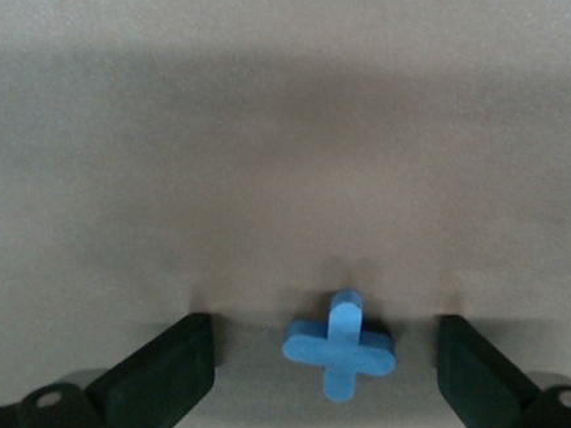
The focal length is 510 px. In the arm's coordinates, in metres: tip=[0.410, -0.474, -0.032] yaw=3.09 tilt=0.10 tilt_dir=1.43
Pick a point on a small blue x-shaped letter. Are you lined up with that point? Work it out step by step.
Small blue x-shaped letter: at (349, 351)
Going straight down, the gripper lands at: (328, 340)
Error right in the image ~ 0.007 m
Error up in the image ~ 0.014 m (as if seen from straight overhead; perspective puts the point's pixel below the landing spot)
Image right, in the arm's axes = (cos(yaw), sin(yaw)) = (cos(3.09), sin(3.09)) = (-0.999, 0.052)
Image up, in the arm's axes = (-sin(yaw), cos(yaw)) = (-0.052, -0.999)
Move = error right * image right + error up * image up = 0.007 * (-0.999, 0.052) + 0.014 * (-0.052, -0.999) = (-0.008, -0.014) m
Goal = tip + move = (0.410, -0.474) + (-0.008, -0.014) = (0.402, -0.488) m
Distance to move = sqrt((-0.008)**2 + (-0.014)**2) = 0.016 m
Lined up (within 0.02 m)? 0.016 < 0.02, so yes
